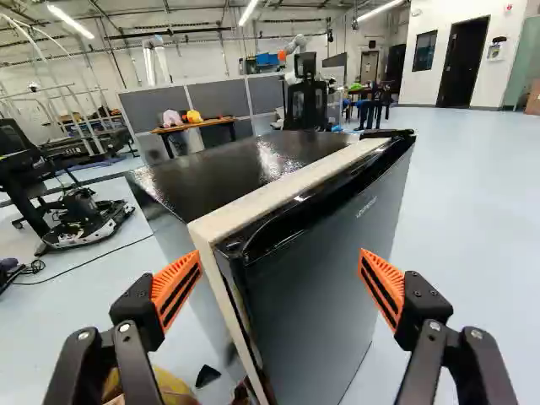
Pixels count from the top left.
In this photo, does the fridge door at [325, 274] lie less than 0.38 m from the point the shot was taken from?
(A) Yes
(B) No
A
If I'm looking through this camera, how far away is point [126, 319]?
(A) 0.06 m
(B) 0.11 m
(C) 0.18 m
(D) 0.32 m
B
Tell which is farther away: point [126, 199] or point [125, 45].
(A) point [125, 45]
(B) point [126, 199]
A
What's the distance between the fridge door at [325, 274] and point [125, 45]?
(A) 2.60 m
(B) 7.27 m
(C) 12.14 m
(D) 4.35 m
B
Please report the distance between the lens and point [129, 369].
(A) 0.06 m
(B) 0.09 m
B
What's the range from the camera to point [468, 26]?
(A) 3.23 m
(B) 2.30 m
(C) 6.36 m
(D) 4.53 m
D
